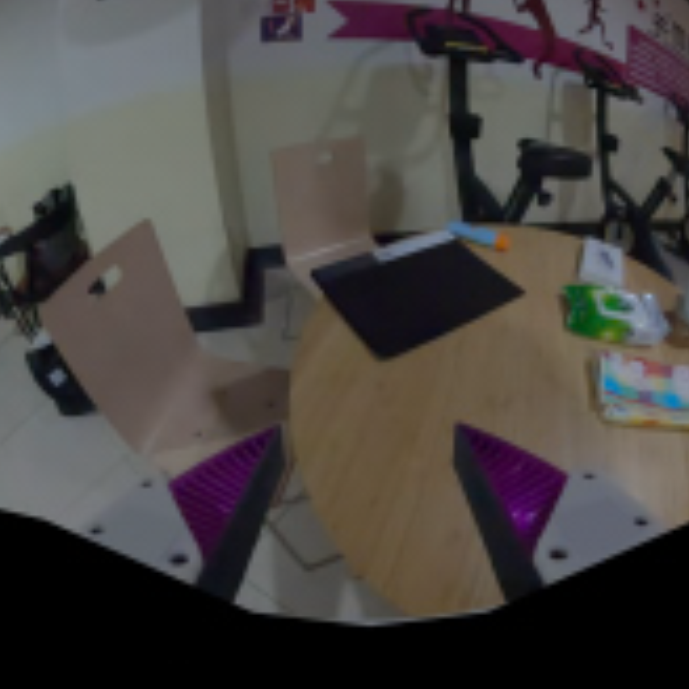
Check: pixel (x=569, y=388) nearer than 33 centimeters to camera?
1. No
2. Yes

1.

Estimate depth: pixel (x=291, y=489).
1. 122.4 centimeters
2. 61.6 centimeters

1.

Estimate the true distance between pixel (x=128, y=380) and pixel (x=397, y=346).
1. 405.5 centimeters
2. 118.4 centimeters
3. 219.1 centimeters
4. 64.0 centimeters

4.

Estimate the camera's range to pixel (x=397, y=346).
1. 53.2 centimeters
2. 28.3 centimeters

1.

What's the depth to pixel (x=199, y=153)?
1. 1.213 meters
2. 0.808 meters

1.

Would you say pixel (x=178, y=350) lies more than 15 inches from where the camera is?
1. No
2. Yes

2.

